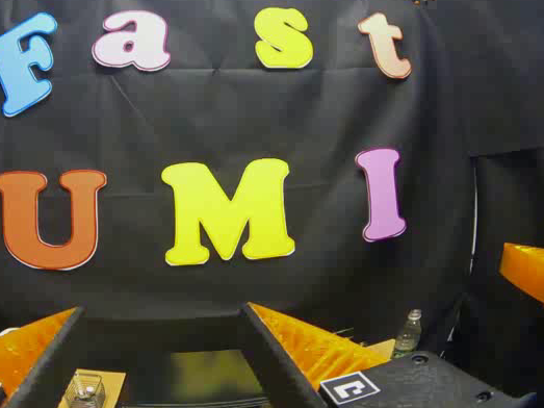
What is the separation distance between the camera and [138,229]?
71.8 centimetres

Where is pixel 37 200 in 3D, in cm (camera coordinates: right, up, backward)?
(-54.5, -0.3, -64.1)

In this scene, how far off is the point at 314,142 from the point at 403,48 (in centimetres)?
51.2

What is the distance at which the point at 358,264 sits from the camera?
87.1 cm

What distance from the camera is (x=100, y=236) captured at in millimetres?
687

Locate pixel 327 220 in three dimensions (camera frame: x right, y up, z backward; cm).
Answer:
(14.3, -4.8, -84.4)

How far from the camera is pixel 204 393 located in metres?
0.421

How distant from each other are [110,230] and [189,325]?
32.2 centimetres

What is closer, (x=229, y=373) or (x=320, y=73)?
(x=229, y=373)

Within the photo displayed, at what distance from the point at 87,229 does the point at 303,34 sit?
84.1 cm

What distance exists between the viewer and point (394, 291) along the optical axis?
0.926 m

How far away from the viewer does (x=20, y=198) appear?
621mm

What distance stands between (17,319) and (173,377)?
49.3 centimetres

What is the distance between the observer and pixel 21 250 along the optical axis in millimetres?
618

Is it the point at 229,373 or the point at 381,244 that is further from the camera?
the point at 381,244

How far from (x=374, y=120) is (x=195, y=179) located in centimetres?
53.9

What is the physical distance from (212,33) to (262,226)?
59.4 cm

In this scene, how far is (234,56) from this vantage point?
2.625ft

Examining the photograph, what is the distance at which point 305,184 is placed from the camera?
2.752ft

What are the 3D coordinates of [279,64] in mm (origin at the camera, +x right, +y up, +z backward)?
(41, 424, -835)

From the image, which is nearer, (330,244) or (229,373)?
(229,373)
